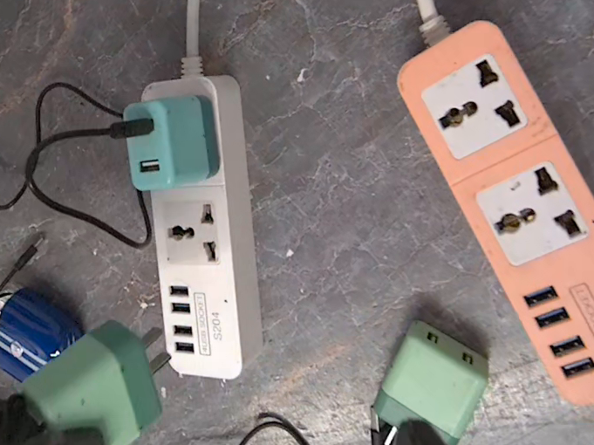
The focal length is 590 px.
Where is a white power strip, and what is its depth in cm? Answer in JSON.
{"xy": [201, 215], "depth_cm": 32.9}
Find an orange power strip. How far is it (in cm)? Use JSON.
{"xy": [568, 277], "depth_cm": 25.2}
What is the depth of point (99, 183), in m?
0.394
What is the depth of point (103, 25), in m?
0.382
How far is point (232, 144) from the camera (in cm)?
33.0
